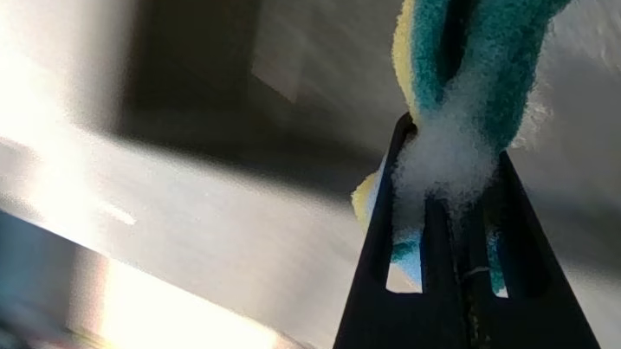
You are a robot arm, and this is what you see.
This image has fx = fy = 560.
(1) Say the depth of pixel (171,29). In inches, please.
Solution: approximately 22.2 inches
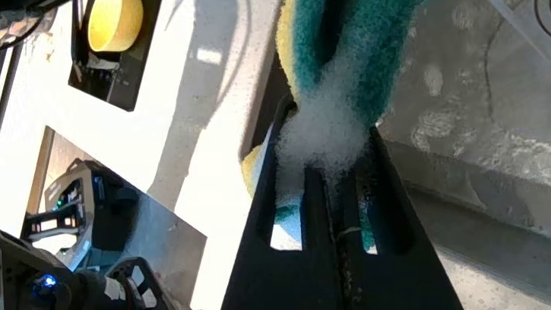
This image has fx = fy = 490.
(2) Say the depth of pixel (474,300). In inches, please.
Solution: approximately 14.8 inches
